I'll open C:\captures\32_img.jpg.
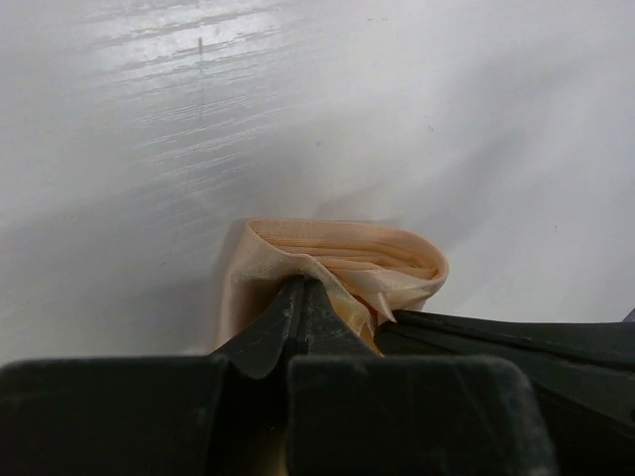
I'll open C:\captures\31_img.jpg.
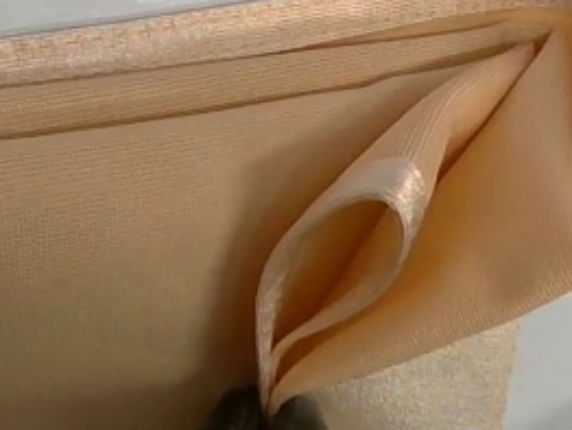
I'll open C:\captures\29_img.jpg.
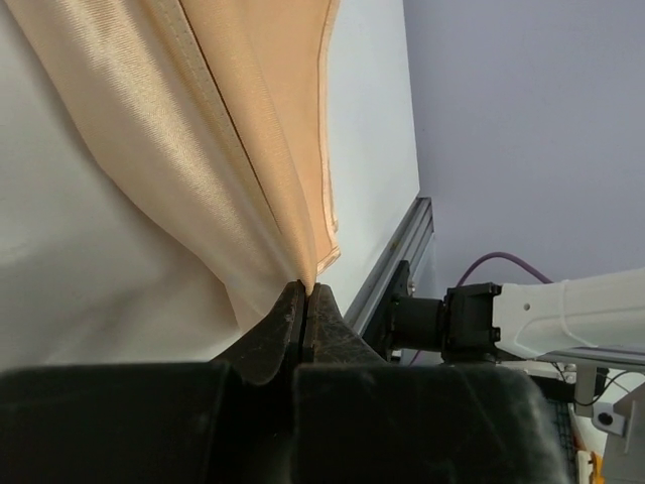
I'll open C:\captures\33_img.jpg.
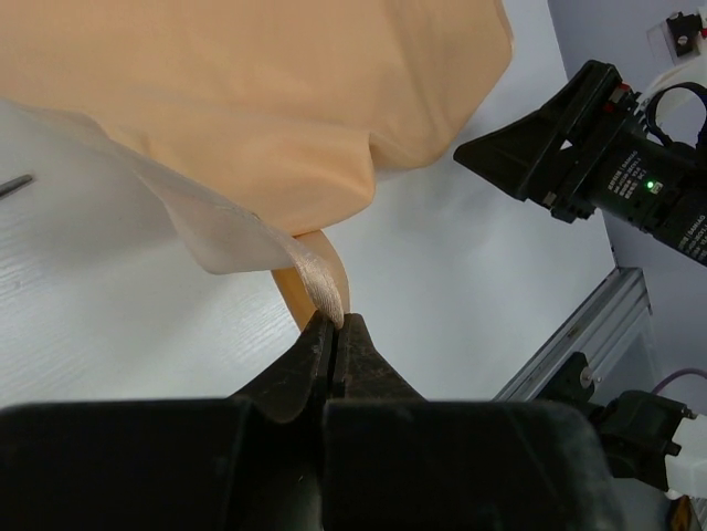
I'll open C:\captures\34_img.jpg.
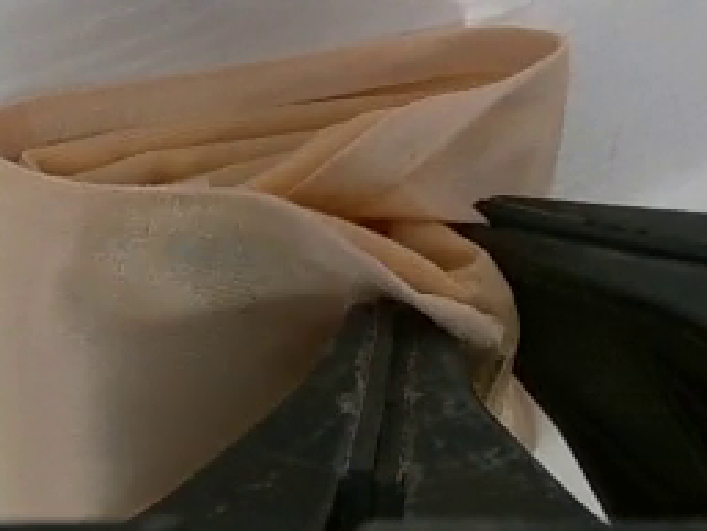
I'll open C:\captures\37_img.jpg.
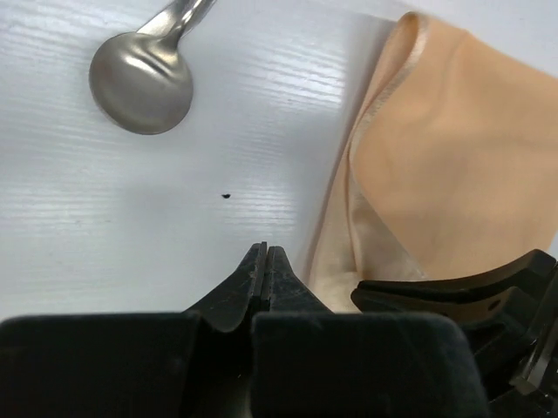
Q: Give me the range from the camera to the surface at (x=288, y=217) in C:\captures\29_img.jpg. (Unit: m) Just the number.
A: 0.144
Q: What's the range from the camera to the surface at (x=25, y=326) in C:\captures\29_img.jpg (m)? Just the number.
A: 0.123
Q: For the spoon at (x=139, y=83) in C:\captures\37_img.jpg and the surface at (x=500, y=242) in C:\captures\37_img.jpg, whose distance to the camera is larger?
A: surface at (x=500, y=242) in C:\captures\37_img.jpg
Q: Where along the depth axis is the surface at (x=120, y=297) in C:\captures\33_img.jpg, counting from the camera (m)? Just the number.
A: 0.280
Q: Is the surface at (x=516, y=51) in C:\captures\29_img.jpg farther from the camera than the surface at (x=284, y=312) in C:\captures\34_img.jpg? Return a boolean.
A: True
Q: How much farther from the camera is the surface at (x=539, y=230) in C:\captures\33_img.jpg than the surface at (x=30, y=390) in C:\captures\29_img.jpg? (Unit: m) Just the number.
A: 0.500
